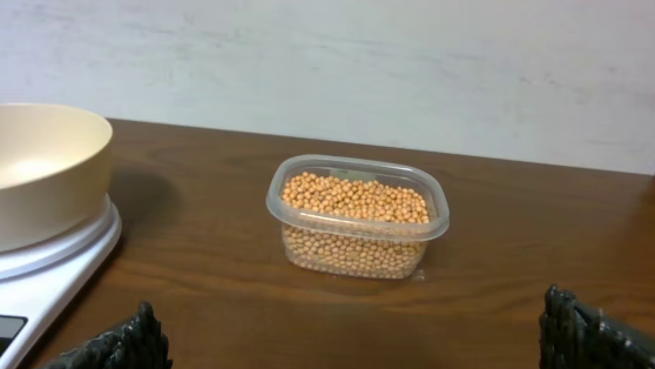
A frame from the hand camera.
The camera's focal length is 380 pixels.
Which way is the white scale at 29,279, left or right of the gripper jaws?

Aligning the TCP with the white scale at 29,279 requires a shift to the left.

What's the along-axis gap between the gripper tips and the white scale at 29,279?

Depth-wise, along the approach, the white scale at 29,279 lies in front of the fingers by 15.4 centimetres.

